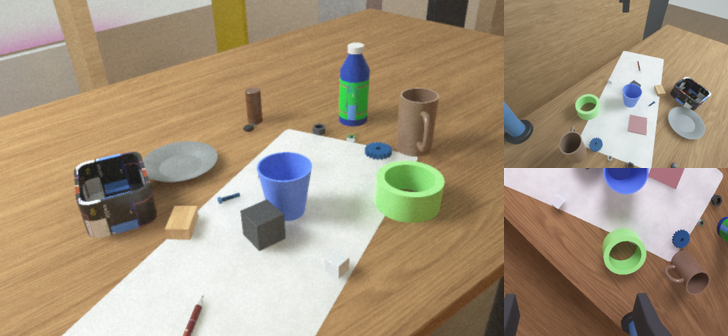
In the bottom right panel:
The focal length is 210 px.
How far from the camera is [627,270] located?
506mm

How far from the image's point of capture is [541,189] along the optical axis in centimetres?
43.6

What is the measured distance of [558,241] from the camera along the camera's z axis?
500 mm

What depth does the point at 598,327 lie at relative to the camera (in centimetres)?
105.3

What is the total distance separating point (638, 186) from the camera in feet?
1.28

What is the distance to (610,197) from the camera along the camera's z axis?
0.47m

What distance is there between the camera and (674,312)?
66.5 cm

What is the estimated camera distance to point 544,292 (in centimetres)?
82.6
